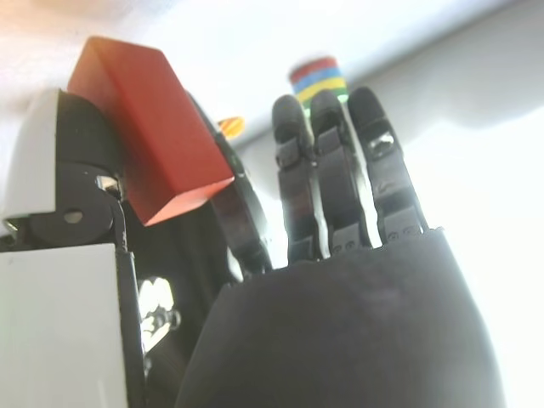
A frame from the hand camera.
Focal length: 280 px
Input: Calculate the distance from point (527, 64) to point (424, 89). [millimetres] Digits only.
Output: 79
Input: Can you tell if point (457, 142) is closer to the camera than point (316, 61)? Answer yes or no.
Output: no
Input: Is point (527, 64) in excess of 500 millimeters from the lens? Answer yes or no.
Output: no
Input: Point (255, 172) — depth? [millimetres] Digits only.
Output: 411
Input: Give an estimate of the distance between point (316, 61) and point (457, 142). [millimetres] Digits only.
Output: 155
Input: What's the 3D distance point (390, 99) to point (382, 80)? [millimetres] Digits only.
Output: 22
Input: In this picture, how far from the camera is point (382, 80)? [millimetres] Digits only.
Output: 290
